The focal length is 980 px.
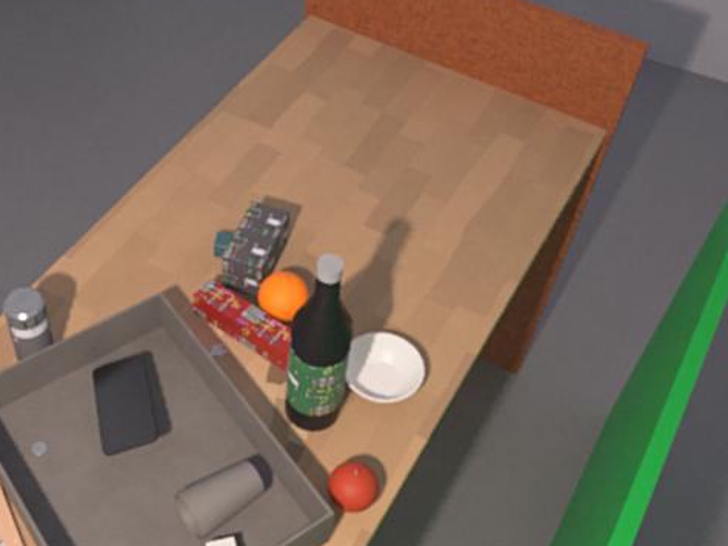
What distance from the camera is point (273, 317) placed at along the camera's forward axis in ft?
4.491

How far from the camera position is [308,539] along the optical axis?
3.795ft

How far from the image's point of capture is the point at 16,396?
1275mm

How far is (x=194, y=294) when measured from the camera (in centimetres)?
137.9

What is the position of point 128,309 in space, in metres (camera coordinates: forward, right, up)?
(1.310, -0.321, -0.051)

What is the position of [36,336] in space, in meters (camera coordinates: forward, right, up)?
(1.249, -0.429, -0.083)

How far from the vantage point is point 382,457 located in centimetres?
129.6

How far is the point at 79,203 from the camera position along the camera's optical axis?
2551mm

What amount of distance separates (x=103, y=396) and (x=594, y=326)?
1.512 meters

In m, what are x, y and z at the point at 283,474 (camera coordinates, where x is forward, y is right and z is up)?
(1.228, -0.101, -0.253)

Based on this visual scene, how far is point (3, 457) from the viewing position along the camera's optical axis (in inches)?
48.23

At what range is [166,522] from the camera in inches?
47.11

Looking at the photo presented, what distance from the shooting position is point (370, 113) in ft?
5.718
